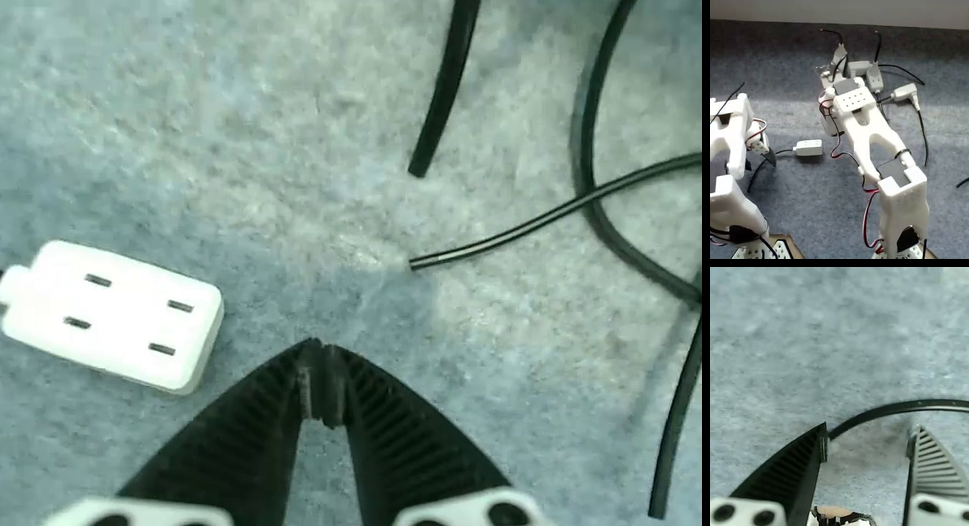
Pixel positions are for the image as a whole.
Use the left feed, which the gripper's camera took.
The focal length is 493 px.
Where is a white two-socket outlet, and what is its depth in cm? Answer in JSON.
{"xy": [111, 315], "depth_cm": 13.2}
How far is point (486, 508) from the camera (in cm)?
7.5
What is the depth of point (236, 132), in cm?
13.2
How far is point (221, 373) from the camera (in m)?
0.16
